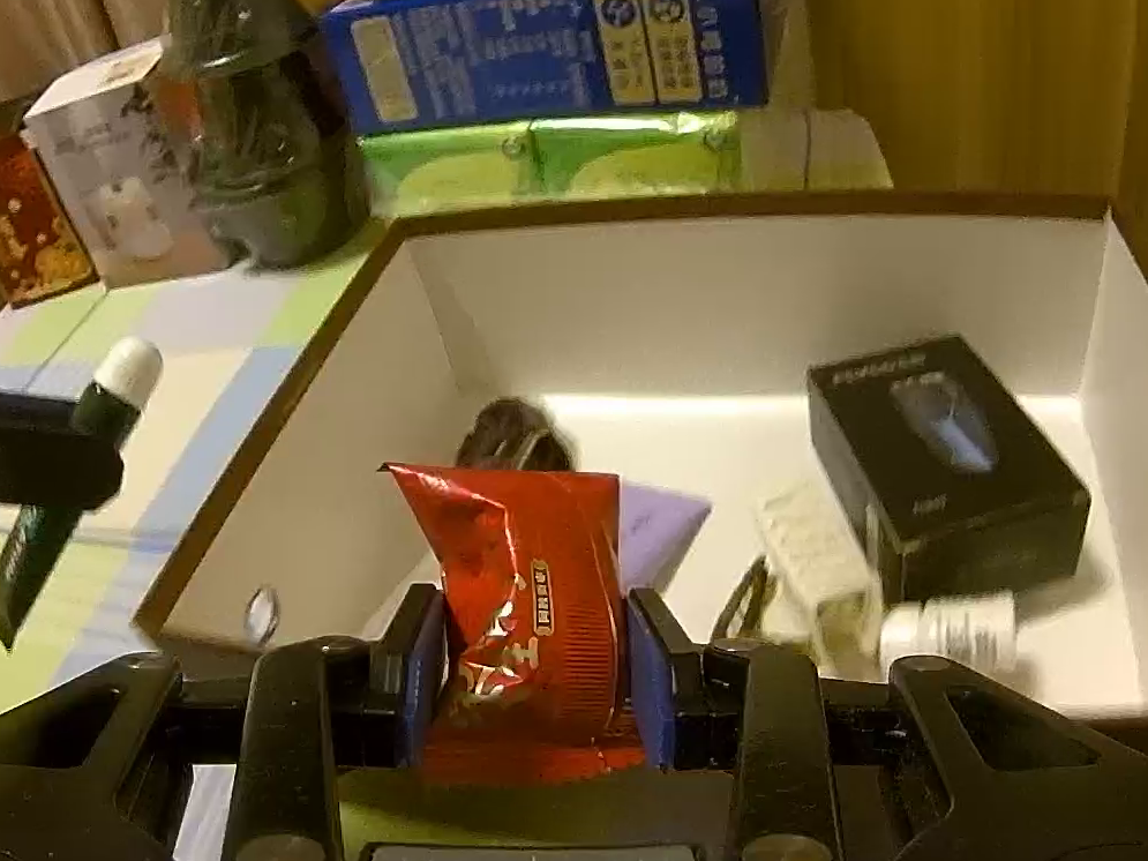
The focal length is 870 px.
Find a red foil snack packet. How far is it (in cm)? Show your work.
Pixel: (524, 547)
Endpoints: (502, 472), (530, 782)
Size in the image = √((530 − 502)² + (782 − 472)²) = 311 px
Real size ≈ 5.0 cm
Depth = focal length × real size ÷ size in the image = 870 × 5.0 ÷ 311 = 14.0 cm
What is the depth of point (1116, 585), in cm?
29.6
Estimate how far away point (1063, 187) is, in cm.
66.9
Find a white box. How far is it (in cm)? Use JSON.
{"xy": [102, 141], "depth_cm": 60.1}
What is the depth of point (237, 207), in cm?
59.9
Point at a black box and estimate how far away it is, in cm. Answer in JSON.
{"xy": [953, 489], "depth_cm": 28.4}
